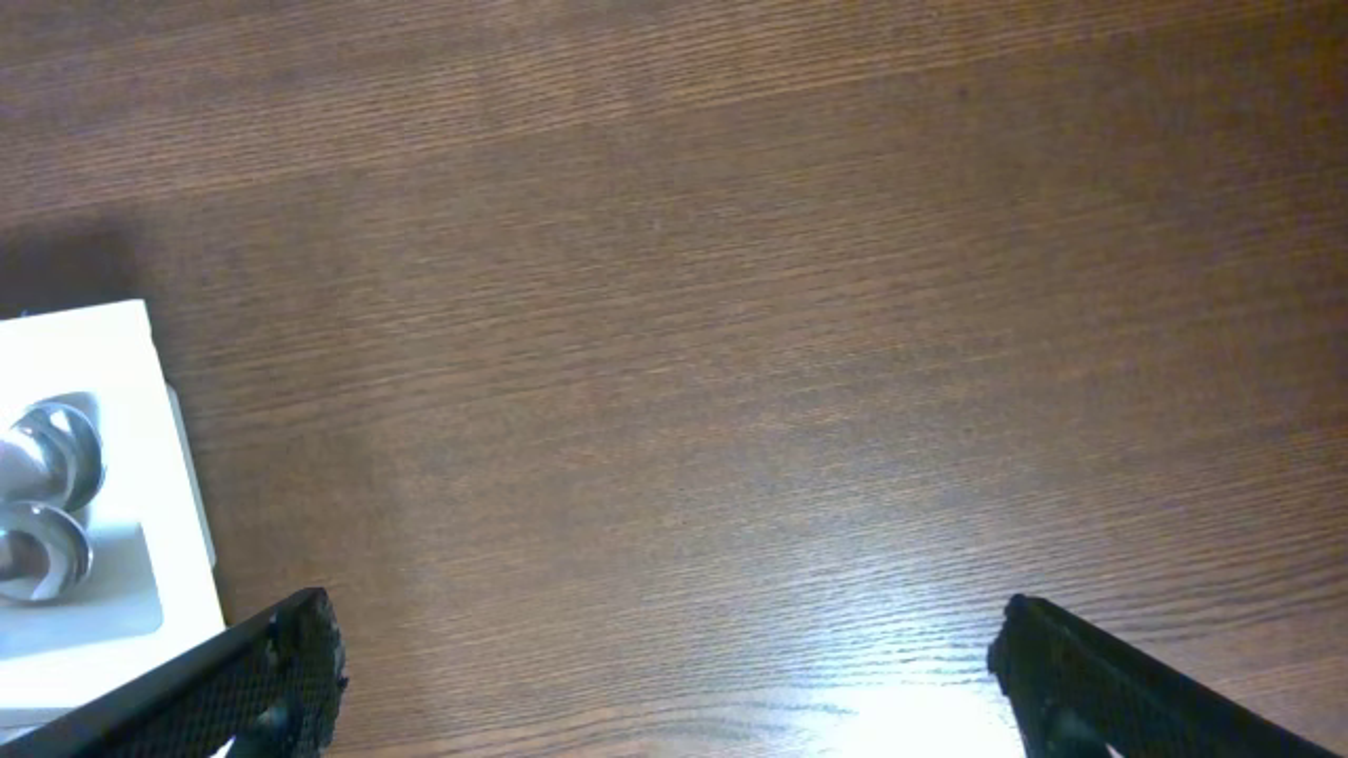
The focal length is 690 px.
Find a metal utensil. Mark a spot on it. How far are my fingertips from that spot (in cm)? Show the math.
Where the fingertips would meet: at (666, 627), depth ≈ 9.5 cm
Metal utensil: at (45, 540), depth ≈ 24.8 cm
Ahead = object depth - fingertip depth = 24.8 - 9.5 = 15.3 cm
Right of the fingertips ≈ -22.8 cm
Down from the fingertips ≈ 2.5 cm
Distance = √(ahead² + right² + down²) = √(15.3² + (-22.8)² + 2.5²) = 27.6 cm
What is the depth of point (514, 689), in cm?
29.6
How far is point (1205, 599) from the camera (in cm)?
30.8
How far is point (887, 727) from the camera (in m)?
0.303
